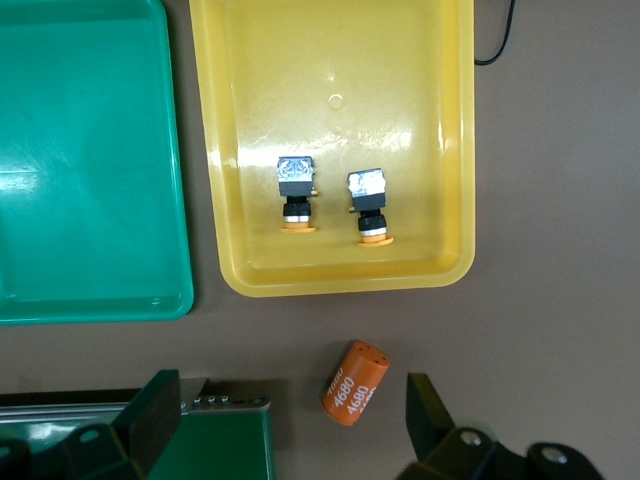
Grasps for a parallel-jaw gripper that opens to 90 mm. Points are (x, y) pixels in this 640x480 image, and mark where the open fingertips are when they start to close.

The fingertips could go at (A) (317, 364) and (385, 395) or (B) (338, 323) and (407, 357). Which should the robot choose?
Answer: A

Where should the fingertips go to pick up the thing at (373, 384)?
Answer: [[328, 365], [377, 390]]

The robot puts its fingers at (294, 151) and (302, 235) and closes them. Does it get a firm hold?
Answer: Yes

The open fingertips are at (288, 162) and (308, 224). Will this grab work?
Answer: No

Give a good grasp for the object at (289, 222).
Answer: [[272, 195], [327, 192]]

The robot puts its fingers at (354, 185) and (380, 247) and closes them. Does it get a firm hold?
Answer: No

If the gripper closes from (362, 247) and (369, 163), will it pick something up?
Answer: Yes

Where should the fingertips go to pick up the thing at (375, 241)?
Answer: [[339, 210], [393, 203]]

